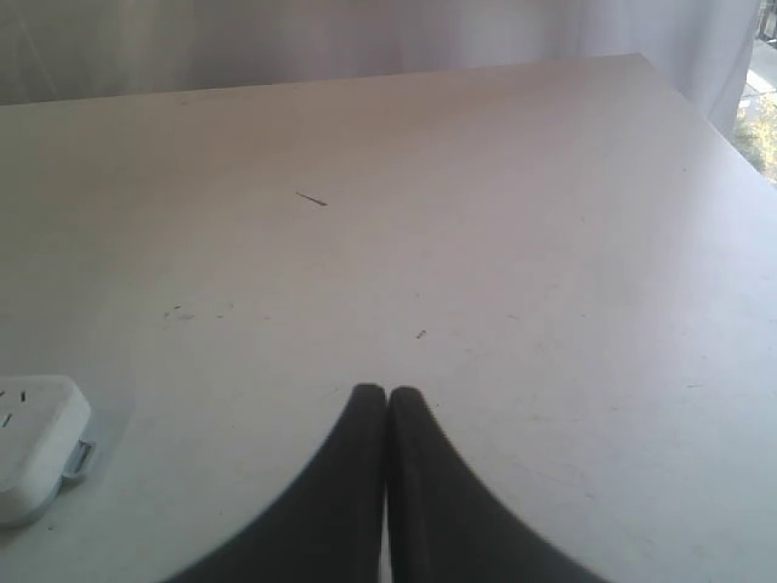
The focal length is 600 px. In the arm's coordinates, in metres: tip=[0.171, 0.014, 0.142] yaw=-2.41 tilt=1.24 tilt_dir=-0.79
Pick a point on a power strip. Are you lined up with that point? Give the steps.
Power strip: pixel (44, 409)
Spot straight below the gripper: below the picture
Offset right in the picture ≈ -0.165 m
Offset up in the picture ≈ 0.094 m
Picture right, in the arm's axes = (cos(yaw), sin(yaw)) = (cos(-2.41), sin(-2.41)) = (-0.744, -0.668)
Picture up, in the arm's axes = (-sin(yaw), cos(yaw)) = (0.668, -0.744)
Move = offset right × picture right + offset up × picture up = -0.165 × (-0.744, -0.668) + 0.094 × (0.668, -0.744) = (0.186, 0.040) m
Target = tip + move = (0.171, 0.014) + (0.186, 0.040) = (0.357, 0.054) m
Length of the move = √(0.186² + 0.040²) = 0.190 m
Lined up (within 0.02 m)? 0.190 ≥ 0.02, so no
